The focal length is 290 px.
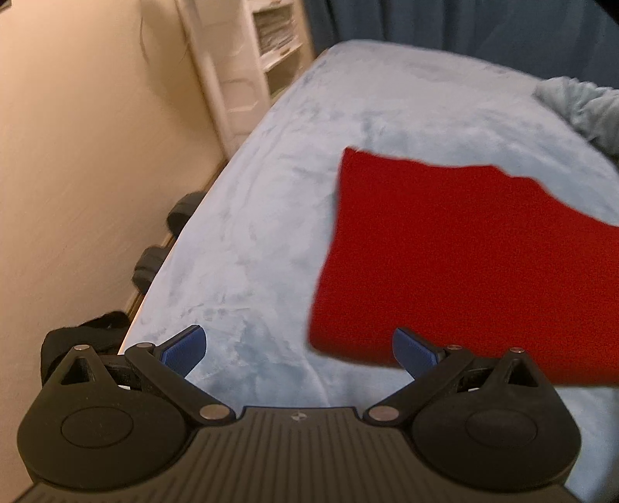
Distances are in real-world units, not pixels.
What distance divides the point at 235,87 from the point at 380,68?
520mm

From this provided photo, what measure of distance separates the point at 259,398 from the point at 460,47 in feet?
4.816

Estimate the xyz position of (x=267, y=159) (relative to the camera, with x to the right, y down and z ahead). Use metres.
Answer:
(-0.060, -0.161, 0.454)

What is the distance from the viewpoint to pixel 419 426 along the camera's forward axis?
0.053 meters

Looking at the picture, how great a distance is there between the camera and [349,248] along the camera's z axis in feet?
1.010

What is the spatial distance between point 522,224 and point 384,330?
0.255 m

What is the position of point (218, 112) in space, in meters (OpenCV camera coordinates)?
(-0.275, -0.463, 0.806)

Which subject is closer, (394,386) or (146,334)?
(394,386)

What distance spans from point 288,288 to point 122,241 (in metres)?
0.683

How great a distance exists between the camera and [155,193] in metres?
0.836

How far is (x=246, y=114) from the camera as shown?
995mm

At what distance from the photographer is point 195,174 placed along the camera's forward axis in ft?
3.336

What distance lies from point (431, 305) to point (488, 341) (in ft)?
0.232

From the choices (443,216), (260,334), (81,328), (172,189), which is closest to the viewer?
(260,334)

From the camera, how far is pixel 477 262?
0.283 meters

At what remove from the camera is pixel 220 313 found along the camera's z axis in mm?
285

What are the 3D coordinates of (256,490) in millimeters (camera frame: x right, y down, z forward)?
(-8, 41, 37)

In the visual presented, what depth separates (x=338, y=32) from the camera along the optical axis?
102.4 centimetres

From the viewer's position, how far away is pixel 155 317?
292 millimetres

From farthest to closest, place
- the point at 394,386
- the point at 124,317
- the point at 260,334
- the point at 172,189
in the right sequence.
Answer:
the point at 172,189, the point at 124,317, the point at 260,334, the point at 394,386

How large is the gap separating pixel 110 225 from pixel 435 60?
1.273 m

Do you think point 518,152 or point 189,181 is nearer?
point 518,152

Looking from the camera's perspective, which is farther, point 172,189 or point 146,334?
point 172,189
